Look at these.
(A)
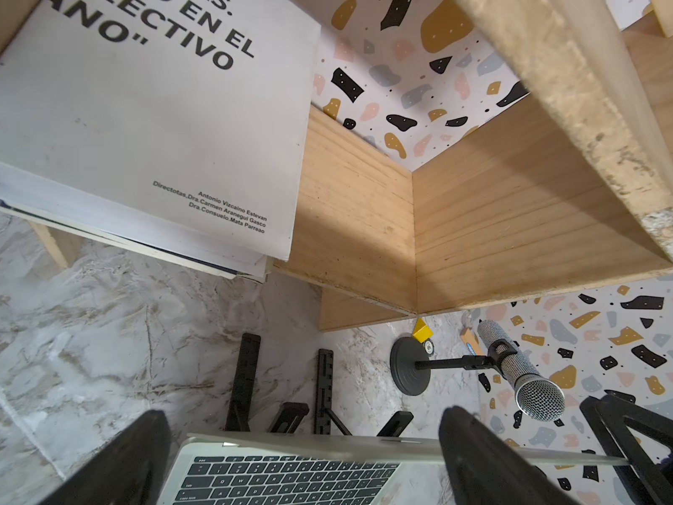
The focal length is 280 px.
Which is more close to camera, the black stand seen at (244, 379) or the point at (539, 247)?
The point at (539, 247).
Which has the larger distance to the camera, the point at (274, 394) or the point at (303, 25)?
The point at (274, 394).
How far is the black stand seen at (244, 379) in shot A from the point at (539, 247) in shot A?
About 380 mm.
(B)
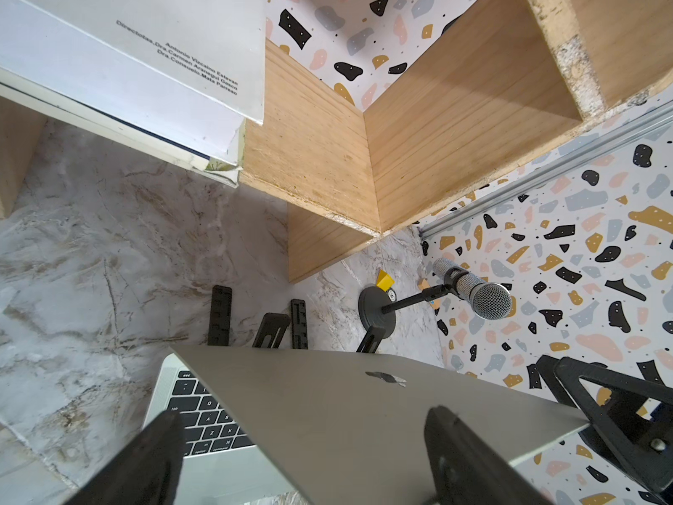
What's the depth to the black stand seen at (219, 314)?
About 396 mm.
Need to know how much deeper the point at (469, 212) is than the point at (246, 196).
About 374 mm.
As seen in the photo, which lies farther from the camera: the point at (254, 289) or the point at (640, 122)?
The point at (640, 122).
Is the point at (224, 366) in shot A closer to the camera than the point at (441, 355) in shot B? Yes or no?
Yes.
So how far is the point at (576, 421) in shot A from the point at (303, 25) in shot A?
About 845 mm.
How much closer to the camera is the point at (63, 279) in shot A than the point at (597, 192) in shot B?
387 mm.
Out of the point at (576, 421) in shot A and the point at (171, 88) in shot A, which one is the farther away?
The point at (576, 421) in shot A.
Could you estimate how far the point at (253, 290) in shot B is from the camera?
About 452 mm.
